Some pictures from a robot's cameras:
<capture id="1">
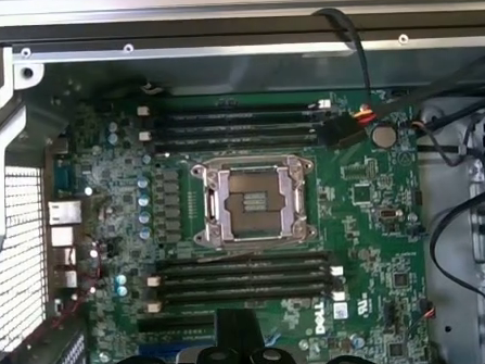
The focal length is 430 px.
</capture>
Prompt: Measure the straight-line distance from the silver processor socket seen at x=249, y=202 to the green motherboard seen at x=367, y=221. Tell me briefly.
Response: About 0.102 metres.

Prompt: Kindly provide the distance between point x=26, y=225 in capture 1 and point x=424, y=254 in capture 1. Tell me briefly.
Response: Somewhere around 0.326 metres.

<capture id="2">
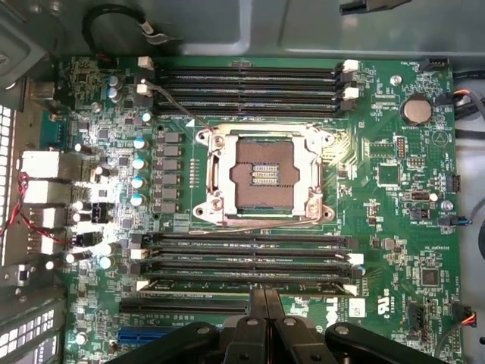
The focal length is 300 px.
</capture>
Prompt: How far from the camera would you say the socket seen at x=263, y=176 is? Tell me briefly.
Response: 0.222 metres from the camera.

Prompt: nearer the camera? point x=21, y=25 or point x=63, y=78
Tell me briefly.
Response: Pretty sure it's point x=21, y=25.

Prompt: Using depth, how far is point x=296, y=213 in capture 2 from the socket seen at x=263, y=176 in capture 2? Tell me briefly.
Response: The distance is about 0.037 metres.

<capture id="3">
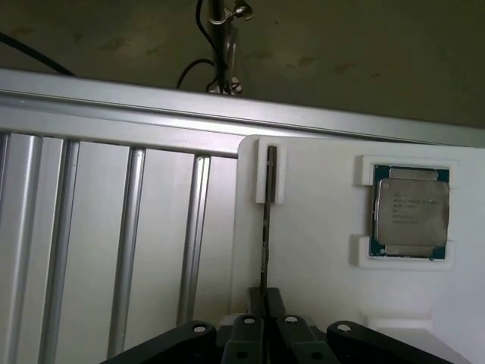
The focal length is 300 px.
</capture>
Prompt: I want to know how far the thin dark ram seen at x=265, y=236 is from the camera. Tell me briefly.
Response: Maybe 0.165 metres.

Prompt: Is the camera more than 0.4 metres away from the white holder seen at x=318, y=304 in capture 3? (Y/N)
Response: N.

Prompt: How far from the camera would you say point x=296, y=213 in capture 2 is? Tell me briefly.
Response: Estimated at 0.217 metres.

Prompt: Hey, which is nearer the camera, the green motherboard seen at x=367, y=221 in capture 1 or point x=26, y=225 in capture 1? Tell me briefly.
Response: I'd say point x=26, y=225 in capture 1.

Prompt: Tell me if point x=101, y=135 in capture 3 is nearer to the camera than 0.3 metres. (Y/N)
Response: Y.

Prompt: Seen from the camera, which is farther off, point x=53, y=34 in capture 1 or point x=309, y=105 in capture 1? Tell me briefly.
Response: It's point x=309, y=105 in capture 1.

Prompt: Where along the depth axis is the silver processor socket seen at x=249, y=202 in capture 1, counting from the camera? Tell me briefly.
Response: I'd estimate 0.365 metres.

